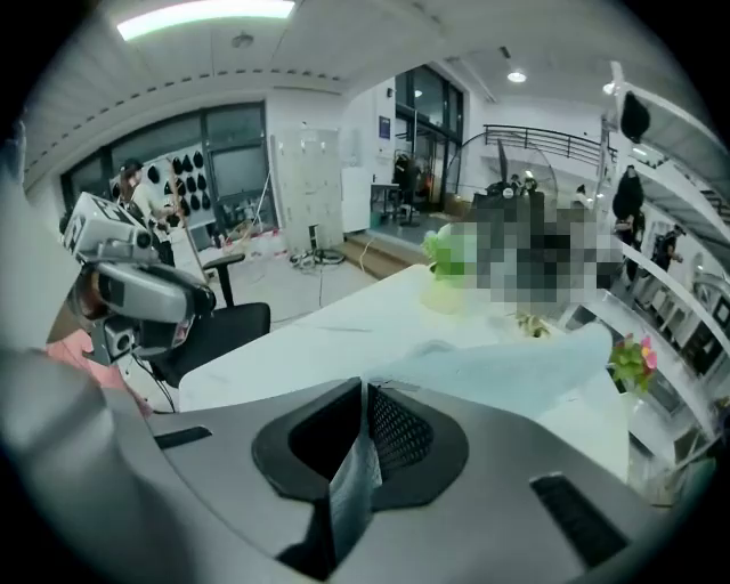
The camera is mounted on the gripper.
### How much extra distance from the camera does pixel 307,299 have compared with pixel 436,319?
By about 1.33 m.

### How far into the scene is pixel 342,224, counting from the camera?
Pixel 342,224 sits about 2.65 m away.

### delta depth pixel 436,159 vs pixel 357,348?
3.65 m, approximately.

### Pixel 486,183 vs pixel 400,147, which is nearer the lens?
Pixel 400,147 is the nearer one.

